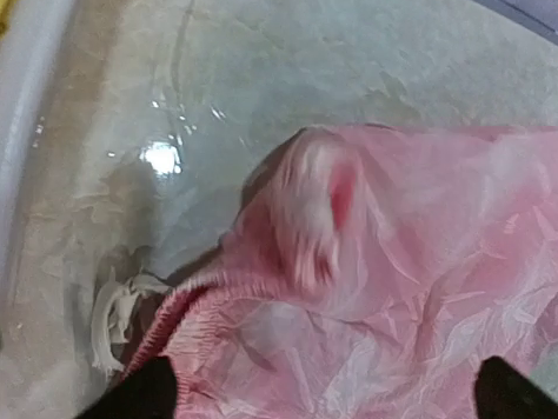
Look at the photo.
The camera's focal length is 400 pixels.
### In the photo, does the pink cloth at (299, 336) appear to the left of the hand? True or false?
true

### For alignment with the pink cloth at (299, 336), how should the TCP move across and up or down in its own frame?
19mm to the left, 132mm down

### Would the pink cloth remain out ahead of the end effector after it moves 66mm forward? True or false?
true

